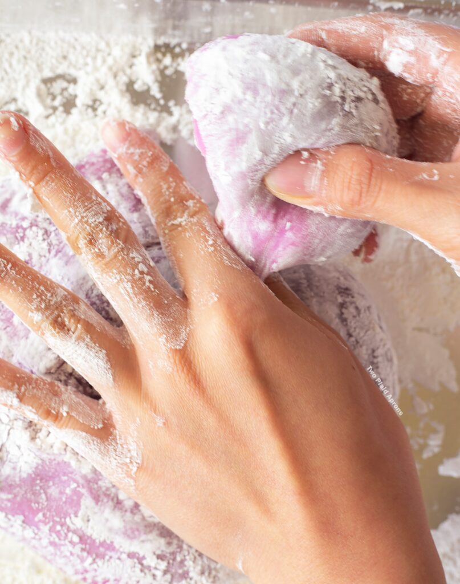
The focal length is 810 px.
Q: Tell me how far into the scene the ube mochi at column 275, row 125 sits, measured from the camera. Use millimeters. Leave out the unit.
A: 236
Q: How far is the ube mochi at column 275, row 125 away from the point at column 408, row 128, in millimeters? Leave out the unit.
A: 68
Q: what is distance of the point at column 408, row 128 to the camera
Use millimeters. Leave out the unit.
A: 282
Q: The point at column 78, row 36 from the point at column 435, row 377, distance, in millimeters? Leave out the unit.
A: 210
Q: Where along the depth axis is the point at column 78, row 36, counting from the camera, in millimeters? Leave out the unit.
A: 339
